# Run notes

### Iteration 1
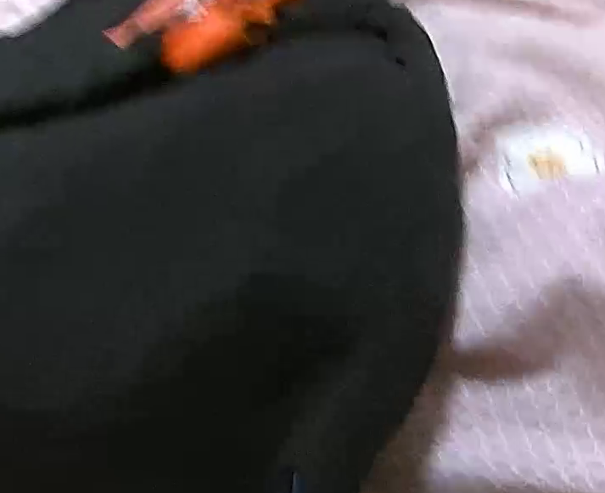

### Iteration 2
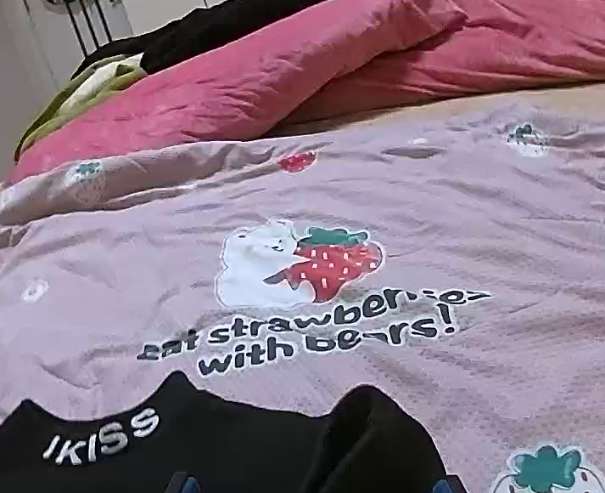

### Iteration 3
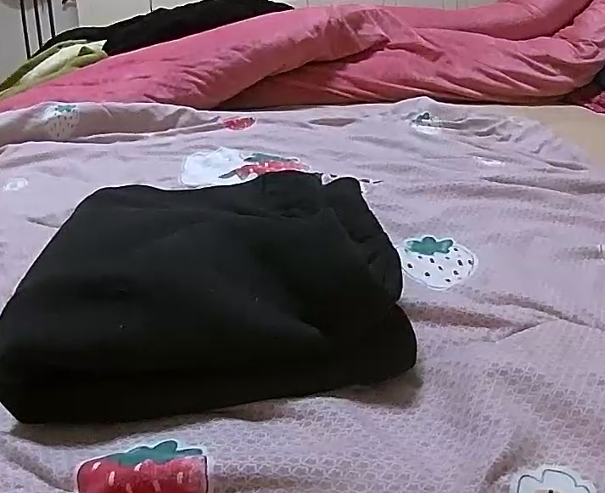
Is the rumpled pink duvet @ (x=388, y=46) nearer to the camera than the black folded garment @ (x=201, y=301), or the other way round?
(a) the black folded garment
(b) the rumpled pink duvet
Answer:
(a)
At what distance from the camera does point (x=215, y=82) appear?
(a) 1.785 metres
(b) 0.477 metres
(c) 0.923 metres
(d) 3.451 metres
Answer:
(c)
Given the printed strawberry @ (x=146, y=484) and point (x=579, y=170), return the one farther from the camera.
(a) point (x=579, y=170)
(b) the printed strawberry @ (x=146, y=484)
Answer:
(a)
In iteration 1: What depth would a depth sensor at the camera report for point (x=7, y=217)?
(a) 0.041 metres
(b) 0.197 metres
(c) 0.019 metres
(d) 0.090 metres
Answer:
(b)
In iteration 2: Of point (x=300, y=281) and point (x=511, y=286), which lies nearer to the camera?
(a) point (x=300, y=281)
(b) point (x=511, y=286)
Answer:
(b)
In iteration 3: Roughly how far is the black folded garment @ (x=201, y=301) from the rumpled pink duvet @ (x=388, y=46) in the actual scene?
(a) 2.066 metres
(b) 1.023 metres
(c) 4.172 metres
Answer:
(b)
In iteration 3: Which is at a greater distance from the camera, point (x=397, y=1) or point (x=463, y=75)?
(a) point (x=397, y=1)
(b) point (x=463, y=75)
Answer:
(a)
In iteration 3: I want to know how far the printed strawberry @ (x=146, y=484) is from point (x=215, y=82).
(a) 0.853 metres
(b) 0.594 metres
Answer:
(a)
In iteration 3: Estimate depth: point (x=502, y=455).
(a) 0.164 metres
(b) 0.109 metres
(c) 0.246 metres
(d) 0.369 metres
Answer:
(a)
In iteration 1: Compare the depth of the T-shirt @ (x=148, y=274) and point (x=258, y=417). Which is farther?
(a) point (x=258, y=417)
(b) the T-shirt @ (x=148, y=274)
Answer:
(b)
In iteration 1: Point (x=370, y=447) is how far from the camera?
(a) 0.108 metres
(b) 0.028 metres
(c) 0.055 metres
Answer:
(a)
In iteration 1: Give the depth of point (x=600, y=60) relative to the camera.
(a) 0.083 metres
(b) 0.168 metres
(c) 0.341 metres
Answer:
(b)
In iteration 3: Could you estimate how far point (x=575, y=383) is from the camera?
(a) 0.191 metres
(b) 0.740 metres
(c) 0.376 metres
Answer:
(a)
